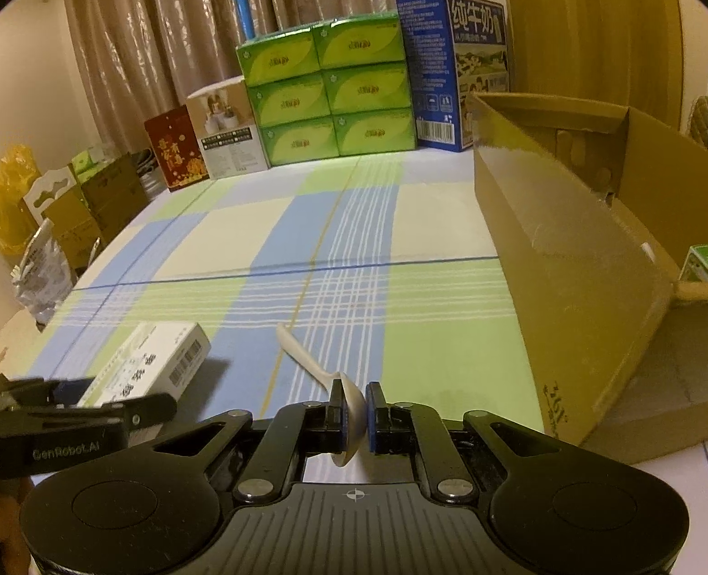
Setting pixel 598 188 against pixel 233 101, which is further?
pixel 233 101

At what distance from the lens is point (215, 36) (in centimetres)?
111.9

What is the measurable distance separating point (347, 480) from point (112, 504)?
13.0 centimetres

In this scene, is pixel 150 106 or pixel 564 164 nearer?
pixel 564 164

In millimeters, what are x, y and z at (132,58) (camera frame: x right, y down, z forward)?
(-1093, -1170, 1146)

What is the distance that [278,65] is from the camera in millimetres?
460

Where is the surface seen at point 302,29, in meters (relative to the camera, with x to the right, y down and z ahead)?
(-0.079, -0.404, 0.418)

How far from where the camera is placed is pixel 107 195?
3.274 feet

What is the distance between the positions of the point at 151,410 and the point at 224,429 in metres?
0.118

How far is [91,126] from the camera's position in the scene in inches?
53.35

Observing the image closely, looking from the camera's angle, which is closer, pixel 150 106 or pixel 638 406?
pixel 638 406

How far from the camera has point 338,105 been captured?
1.655 feet

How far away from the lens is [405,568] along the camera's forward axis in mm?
36

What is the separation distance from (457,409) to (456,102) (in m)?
0.462

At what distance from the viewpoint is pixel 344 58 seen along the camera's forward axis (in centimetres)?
44.6

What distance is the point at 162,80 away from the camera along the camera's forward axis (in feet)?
3.984

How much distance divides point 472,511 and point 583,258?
110 mm

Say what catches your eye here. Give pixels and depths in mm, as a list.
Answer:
- checked tablecloth (429, 230): 343 mm
- brown cardboard box (584, 284): 115 mm
- white plastic spoon (310, 362): 228 mm
